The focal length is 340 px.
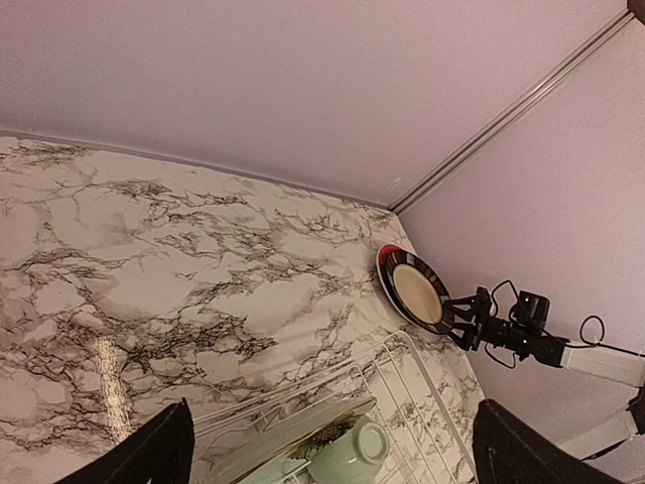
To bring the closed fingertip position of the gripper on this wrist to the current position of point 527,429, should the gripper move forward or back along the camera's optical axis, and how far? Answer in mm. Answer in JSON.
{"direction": "back", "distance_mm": 24}

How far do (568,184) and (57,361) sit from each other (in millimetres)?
997

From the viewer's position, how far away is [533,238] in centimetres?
74.2

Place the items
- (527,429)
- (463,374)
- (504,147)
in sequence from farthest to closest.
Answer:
(504,147), (463,374), (527,429)

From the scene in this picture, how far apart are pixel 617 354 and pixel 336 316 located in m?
0.530

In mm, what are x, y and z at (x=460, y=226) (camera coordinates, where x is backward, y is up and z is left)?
(-886, 61, -359)

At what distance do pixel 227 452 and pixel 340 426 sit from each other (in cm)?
13.1

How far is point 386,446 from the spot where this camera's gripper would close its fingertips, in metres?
0.335

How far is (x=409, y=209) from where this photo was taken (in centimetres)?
100.2

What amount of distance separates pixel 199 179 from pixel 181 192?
4.9cm

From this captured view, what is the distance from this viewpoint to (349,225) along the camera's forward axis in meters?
0.768

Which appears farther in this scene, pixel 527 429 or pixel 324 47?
pixel 324 47

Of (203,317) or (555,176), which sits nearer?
(203,317)

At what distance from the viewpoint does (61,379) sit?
9.69 inches

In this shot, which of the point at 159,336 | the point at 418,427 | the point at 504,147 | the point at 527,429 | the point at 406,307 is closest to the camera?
the point at 527,429

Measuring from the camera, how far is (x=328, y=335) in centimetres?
53.2

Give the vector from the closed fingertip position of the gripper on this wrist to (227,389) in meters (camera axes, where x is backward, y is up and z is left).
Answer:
(-0.275, -0.114, 0.122)

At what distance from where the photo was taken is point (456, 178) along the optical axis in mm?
900

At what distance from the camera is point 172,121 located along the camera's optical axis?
0.473m

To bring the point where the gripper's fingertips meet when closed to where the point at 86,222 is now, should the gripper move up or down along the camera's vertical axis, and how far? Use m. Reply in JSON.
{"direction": "up", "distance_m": 0.086}

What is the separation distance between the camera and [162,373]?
32.7 centimetres

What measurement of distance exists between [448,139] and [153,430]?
882 mm

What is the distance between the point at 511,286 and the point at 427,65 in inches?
22.12

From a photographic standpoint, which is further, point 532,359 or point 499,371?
point 499,371

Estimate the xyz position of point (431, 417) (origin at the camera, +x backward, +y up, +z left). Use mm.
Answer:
(-577, -324, -197)

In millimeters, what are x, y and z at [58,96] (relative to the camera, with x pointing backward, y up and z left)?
(-336, 211, 374)

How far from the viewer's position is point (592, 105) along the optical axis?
62.9 cm
